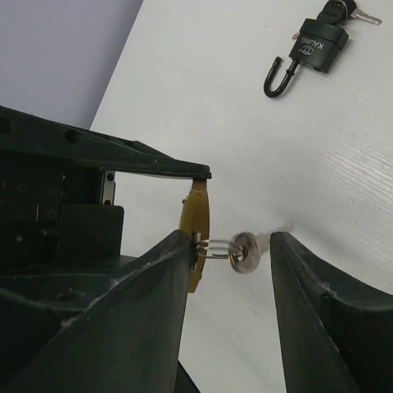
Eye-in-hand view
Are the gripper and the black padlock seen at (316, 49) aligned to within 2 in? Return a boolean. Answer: False
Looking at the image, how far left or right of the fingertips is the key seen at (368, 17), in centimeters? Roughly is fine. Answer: 15 cm to the right to line up with the key seen at (368, 17).
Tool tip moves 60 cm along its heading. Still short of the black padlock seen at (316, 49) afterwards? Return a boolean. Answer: False
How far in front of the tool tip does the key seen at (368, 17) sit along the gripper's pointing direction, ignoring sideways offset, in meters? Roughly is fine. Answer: About 0.30 m.
